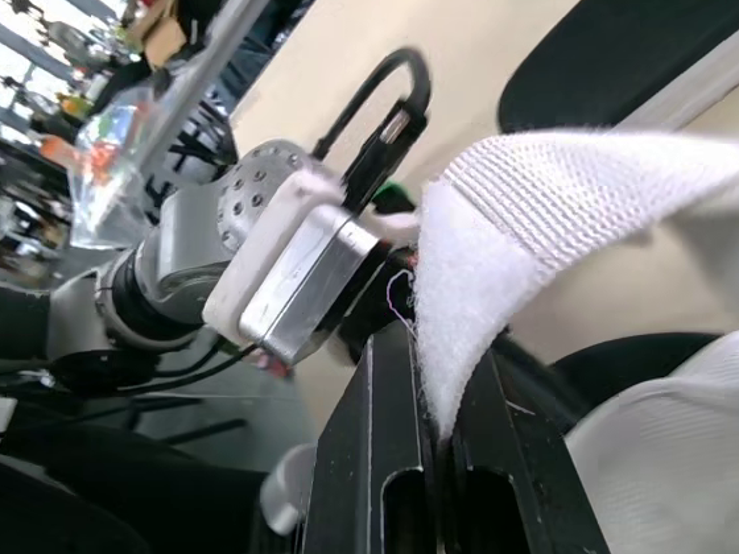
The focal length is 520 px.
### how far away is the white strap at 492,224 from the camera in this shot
around 2.5 inches

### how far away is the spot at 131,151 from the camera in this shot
around 47.5 inches

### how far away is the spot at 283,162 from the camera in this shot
around 8.6 inches

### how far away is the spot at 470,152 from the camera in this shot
around 2.8 inches

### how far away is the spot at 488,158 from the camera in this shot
around 2.7 inches

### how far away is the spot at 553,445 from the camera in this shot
around 2.5 inches

